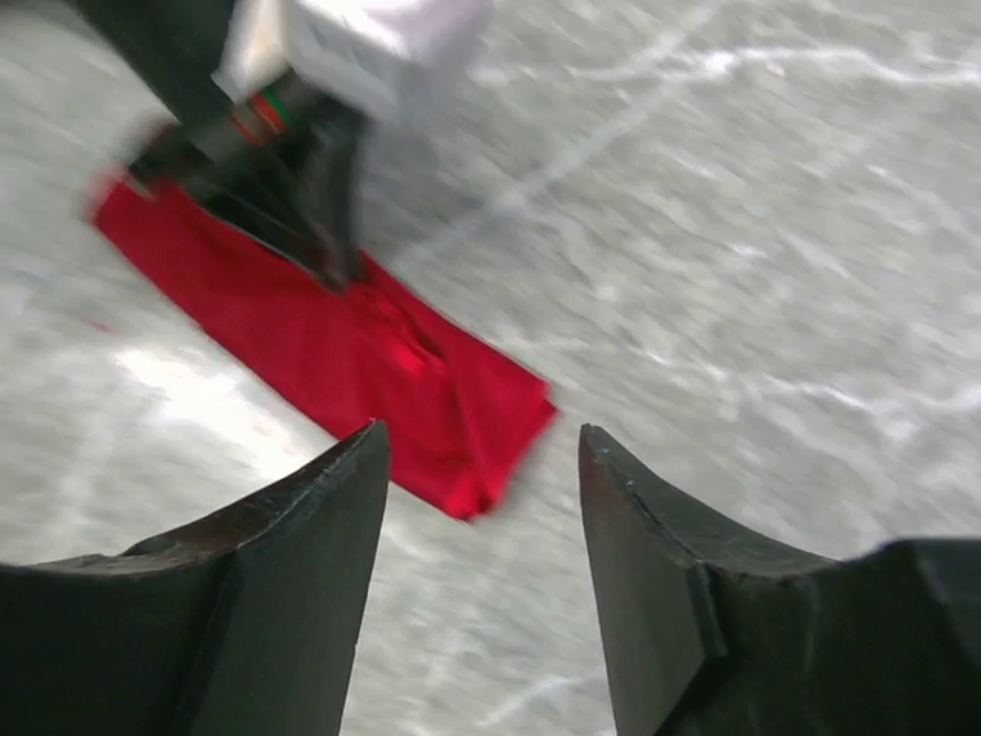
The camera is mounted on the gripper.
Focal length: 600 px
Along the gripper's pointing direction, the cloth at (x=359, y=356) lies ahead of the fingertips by 0.11 m.
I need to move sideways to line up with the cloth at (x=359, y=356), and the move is 0.07 m left.
